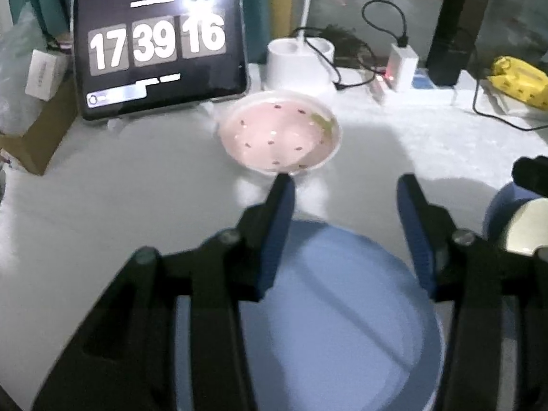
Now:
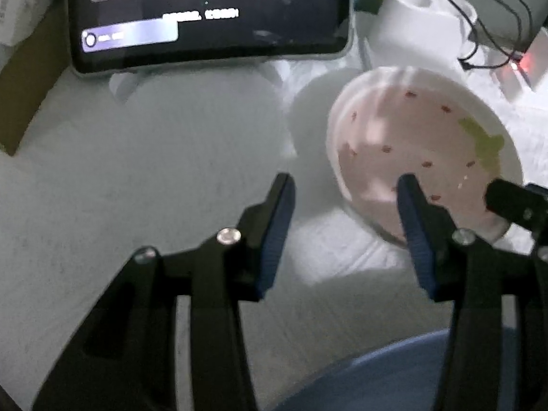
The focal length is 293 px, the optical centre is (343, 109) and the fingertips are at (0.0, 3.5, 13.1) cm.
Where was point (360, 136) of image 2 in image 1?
[249, 135]
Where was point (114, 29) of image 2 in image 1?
[107, 92]
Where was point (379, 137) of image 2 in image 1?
[262, 135]
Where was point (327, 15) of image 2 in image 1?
[232, 70]
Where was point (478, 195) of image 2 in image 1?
[321, 156]
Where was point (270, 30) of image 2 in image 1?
[199, 84]
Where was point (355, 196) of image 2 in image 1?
[252, 171]
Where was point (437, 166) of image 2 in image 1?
[304, 149]
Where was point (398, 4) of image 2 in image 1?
[274, 55]
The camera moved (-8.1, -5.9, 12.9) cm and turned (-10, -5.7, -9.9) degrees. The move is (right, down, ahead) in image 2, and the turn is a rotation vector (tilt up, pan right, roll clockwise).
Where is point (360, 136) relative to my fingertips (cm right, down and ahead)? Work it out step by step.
Match in image 1: (249, 135)
Lens distortion: small
With the camera's turn undone = (249, 135) rotated by (10, 5.7, 9.9) degrees = (281, 70)
Disparity in x = 281 − 360 = -79 px
Pixels from centre = 281 − 343 = -62 px
Depth = (focal length × move right − pixels from centre × move ahead) / disparity = (293 × (-8.1) − (-62) × 12.9) / (-79) = (-2373.3 − (-799.8)) / (-79) = -1573.5 / (-79) = 19.9 cm
Right of the camera = (x − centre x) × depth / focal length = (360 − 343) × 19.9 / 293 = 1.2 cm
Down from the camera = (y − centre y) × depth / focal length = (136 − 109) × 19.9 / 293 = 1.8 cm
From the fingertips = (right, down, depth) − fingertips = (1.2, 1.8, 19.9) − (0.0, 3.5, 13.1) = (1.2, -1.7, 6.8) cm
Would the fingertips close on that exact spot? no
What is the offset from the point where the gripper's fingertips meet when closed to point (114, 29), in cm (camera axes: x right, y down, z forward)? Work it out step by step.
Match in image 1: (107, 92)
Lens distortion: too large to triangulate
Estimated depth ≈ 16.9 cm
Right of the camera ≈ -17.7 cm
Down from the camera ≈ -6.1 cm
From the fingertips = (right, down, depth) − fingertips = (-17.7, -6.1, 16.9) − (0.0, 3.5, 13.1) = (-17.7, -9.6, 3.8) cm
Would the fingertips close on that exact spot? no
